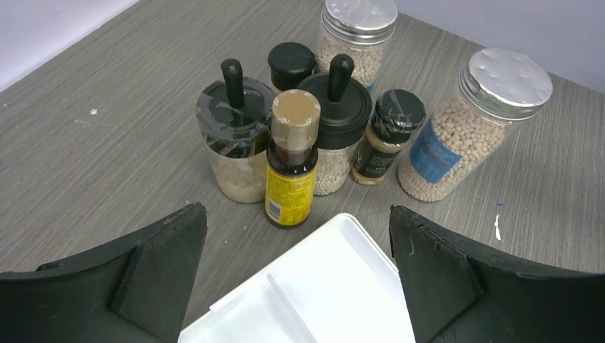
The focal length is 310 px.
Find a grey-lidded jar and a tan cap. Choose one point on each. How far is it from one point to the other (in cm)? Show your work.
Grey-lidded jar: at (503, 93), depth ≈ 19.9 cm
Tan cap: at (297, 110), depth ≈ 17.6 cm
Difference across the image ≈ 13.5 cm
Depth difference = 19.9 - 17.6 = 2.3 cm
Total distance = √(difference across the image² + depth difference²) = √(13.5² + 2.3²) = 13.7 cm
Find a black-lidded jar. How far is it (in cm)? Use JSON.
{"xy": [399, 114], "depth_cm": 24.0}
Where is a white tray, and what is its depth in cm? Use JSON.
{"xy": [322, 296], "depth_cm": 26.6}
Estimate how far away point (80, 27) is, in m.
0.409
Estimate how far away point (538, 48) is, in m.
0.453
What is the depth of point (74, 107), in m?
0.348
